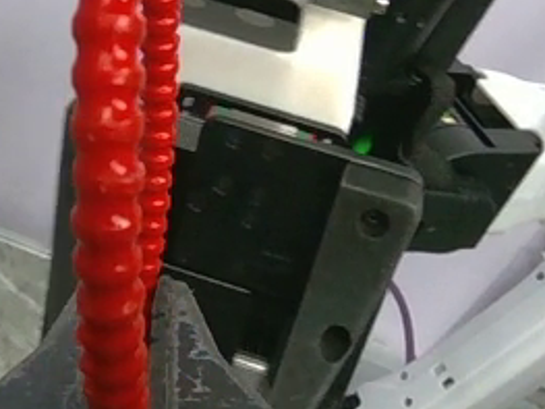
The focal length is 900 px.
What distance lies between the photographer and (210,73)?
0.223 meters

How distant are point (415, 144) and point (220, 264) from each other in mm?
123

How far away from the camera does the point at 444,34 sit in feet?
1.017

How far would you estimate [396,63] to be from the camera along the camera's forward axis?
308 mm

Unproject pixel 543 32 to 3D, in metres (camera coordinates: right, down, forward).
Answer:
(0.226, -0.145, 0.776)

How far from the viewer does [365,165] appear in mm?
228

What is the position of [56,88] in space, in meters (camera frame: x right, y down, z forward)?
(-0.187, -0.100, 0.755)

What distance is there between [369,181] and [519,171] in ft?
0.555

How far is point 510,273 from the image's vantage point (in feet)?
3.144

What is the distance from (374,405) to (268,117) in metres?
0.428

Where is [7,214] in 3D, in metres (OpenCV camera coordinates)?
(-0.251, 0.010, 0.825)

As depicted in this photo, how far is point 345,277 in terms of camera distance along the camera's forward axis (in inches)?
9.10

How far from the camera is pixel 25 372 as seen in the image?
0.317ft

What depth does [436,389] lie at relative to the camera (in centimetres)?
59.8

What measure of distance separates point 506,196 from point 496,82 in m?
0.059

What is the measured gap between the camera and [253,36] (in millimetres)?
223
